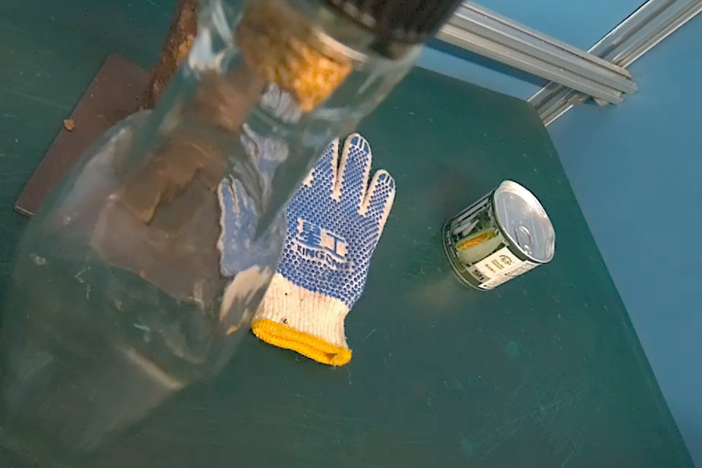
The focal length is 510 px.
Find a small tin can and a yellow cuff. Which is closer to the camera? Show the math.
Small tin can: pixel (497, 236), depth ≈ 41.8 cm
Yellow cuff: pixel (270, 331), depth ≈ 32.7 cm
Comparison: 32.7 < 41.8
Closer to the camera: yellow cuff
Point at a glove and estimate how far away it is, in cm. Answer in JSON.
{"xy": [340, 205], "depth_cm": 40.1}
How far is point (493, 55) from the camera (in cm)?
54.2
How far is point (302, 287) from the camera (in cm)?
34.9
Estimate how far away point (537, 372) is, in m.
0.457
